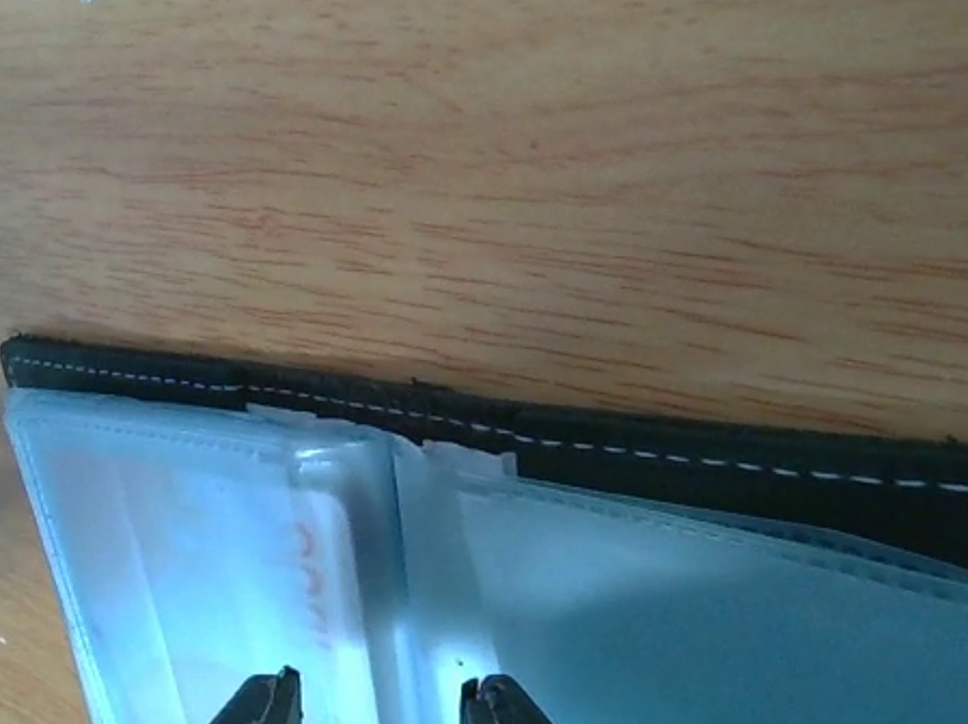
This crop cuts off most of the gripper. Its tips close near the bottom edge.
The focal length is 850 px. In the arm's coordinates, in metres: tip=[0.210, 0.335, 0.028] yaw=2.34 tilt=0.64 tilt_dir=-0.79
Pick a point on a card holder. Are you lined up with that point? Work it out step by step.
Card holder: pixel (824, 709)
Where the gripper would land if lowered straight down: (434, 664)
Gap right in the picture ≈ 0.040 m
Gap up in the picture ≈ 0.014 m (as if seen from straight overhead; perspective puts the point's pixel below the landing spot)
Picture right, in the arm's axes = (cos(yaw), sin(yaw)) = (cos(2.34), sin(2.34)) = (-0.696, 0.718)
Picture up, in the arm's axes = (-sin(yaw), cos(yaw)) = (-0.718, -0.696)
Move = gap right * picture right + gap up * picture up = 0.040 * (-0.696, 0.718) + 0.014 * (-0.718, -0.696) = (-0.038, 0.019) m
Goal = tip + move = (0.210, 0.335) + (-0.038, 0.019) = (0.172, 0.354) m
Distance to move = sqrt((-0.038)^2 + 0.019^2) = 0.042 m
Lined up (within 0.02 m)? 0.042 >= 0.02, so no
